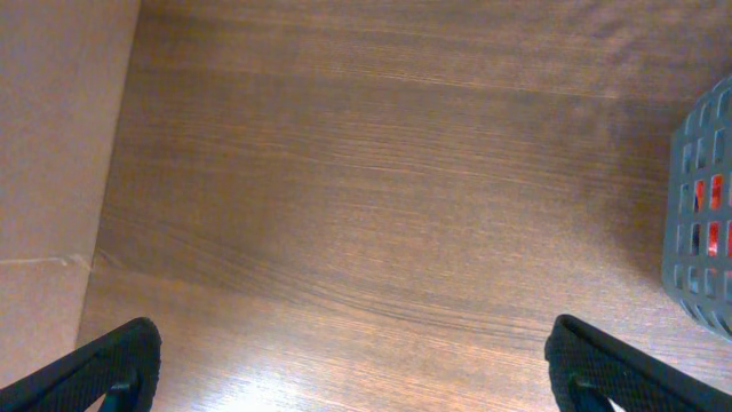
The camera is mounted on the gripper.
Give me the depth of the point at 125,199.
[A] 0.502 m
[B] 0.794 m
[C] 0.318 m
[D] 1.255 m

A

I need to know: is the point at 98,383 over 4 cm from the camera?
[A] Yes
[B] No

A

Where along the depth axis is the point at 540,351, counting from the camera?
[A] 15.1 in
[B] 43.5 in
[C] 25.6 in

A

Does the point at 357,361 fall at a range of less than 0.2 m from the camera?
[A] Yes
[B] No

B

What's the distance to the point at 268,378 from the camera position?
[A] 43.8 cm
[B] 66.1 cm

A

